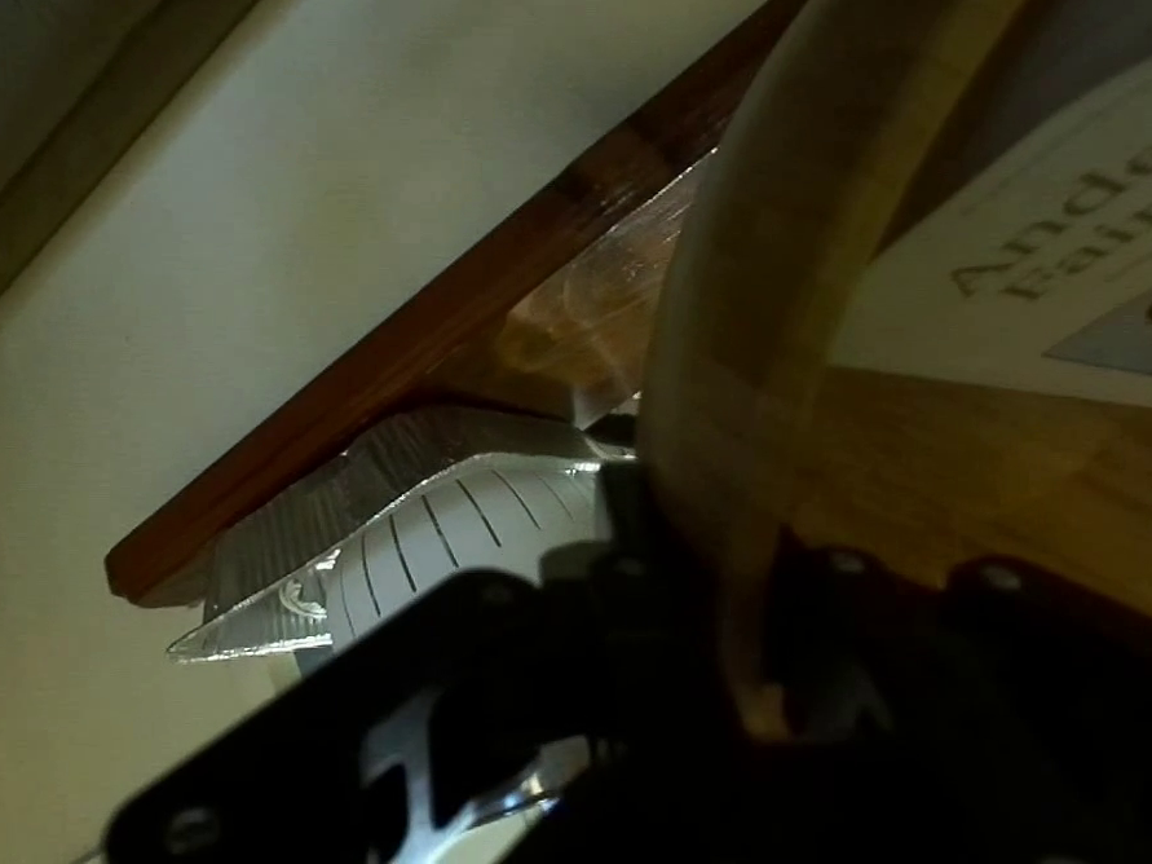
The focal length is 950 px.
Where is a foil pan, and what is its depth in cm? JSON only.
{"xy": [431, 445], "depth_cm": 53.0}
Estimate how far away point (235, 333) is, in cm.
72.4
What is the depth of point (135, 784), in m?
0.742
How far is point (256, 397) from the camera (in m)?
0.706
